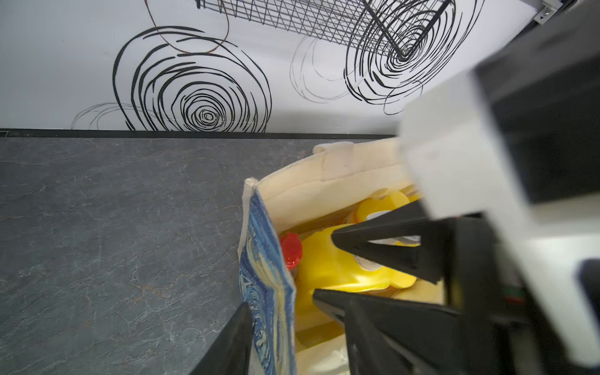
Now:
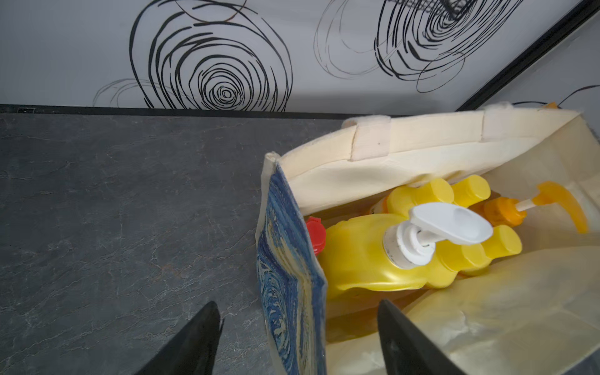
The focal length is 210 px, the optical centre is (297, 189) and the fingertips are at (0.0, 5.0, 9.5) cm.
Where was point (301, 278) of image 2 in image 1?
[276, 288]
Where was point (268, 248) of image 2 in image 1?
[248, 263]
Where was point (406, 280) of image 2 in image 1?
[372, 281]
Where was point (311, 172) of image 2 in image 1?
[287, 192]
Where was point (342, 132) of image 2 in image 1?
[313, 158]
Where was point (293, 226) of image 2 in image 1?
[268, 241]
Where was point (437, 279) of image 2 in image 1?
[400, 280]
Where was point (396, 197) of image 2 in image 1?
[363, 208]
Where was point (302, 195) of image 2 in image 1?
[280, 212]
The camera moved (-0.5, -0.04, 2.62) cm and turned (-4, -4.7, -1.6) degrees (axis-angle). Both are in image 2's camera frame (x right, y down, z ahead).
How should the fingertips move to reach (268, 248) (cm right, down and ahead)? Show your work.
Match in image 1: (248, 263)
Lens distortion: small
With the camera's turn undone = (248, 263) rotated by (4, 4.7, 1.6) degrees = (265, 245)
Shift in x = 265 - 268 = -3 px, too small to triangulate
Depth ~ 18.3 cm
Right of the camera ~ -2.6 cm
Down from the camera ~ 4.8 cm
Offset = (right, down, depth) - fingertips = (-2.6, 4.8, 18.3) - (0.0, 5.0, 9.5) = (-2.6, -0.2, 8.8) cm
Would closing now pinch that exact spot? no
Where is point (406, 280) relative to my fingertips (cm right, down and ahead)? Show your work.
Match in image 1: (372, 281)
Lens distortion: small
With the camera's turn undone = (372, 281) rotated by (4, 4.7, 1.6) degrees = (387, 269)
Shift in x = 387 - 406 = -19 px
Pixels from centre = 387 - 297 = 90 px
Depth = (focal length * move right - pixels from centre * move ahead) / shift = (210 * (-0.5) - 90 * 2.62) / (-19) = (-105 - 235.8) / (-19) = -340.8 / (-19) = 17.9 cm
Right of the camera ~ 9.3 cm
Down from the camera ~ 7.3 cm
Offset = (right, down, depth) - fingertips = (9.3, 7.3, 17.9) - (0.0, 5.0, 9.5) = (9.3, 2.3, 8.4) cm
Would closing now pinch that exact spot? no
